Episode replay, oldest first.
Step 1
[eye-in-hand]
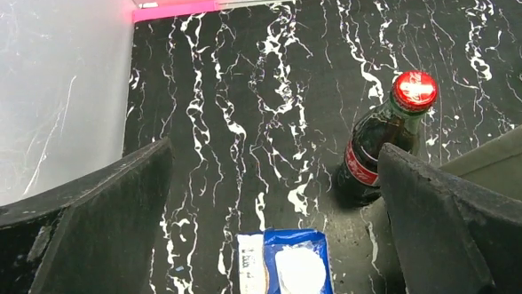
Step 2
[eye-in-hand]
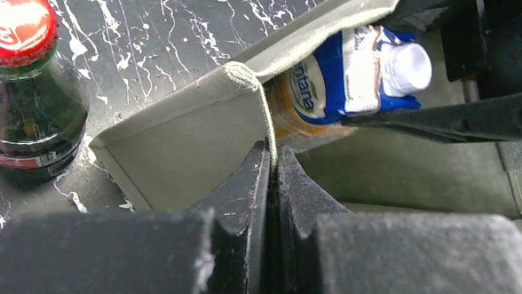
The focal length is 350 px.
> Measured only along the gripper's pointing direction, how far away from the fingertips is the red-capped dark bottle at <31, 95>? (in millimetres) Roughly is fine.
~15 mm.
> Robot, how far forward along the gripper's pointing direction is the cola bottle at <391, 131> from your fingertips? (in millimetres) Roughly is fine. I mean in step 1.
~76 mm.
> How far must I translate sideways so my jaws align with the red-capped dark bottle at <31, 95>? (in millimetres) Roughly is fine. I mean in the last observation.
Left by 102 mm.
